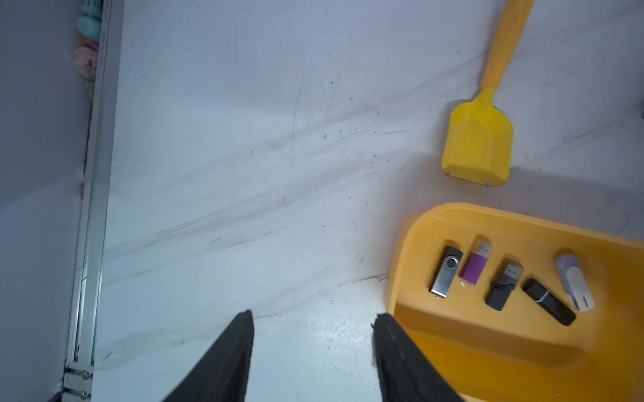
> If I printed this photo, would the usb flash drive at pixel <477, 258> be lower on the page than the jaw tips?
no
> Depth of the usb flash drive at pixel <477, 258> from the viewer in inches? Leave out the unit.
10
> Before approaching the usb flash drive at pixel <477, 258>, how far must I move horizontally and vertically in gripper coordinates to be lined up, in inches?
right by 7, down by 3
